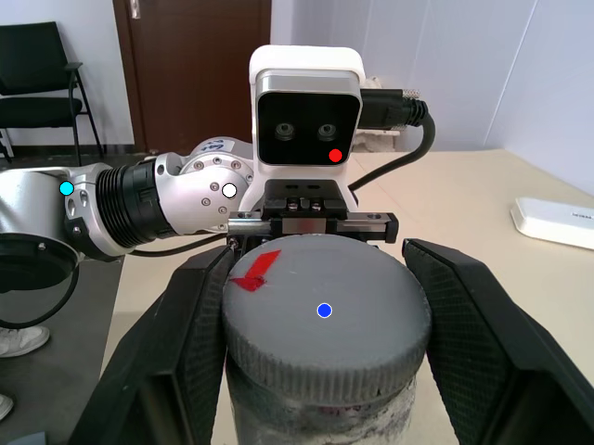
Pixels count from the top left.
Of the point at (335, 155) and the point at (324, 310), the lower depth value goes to the point at (324, 310).
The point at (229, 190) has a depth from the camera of 23 centimeters.
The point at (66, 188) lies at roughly 24 centimeters from the camera.
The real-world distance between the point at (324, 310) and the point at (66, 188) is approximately 23 centimeters.
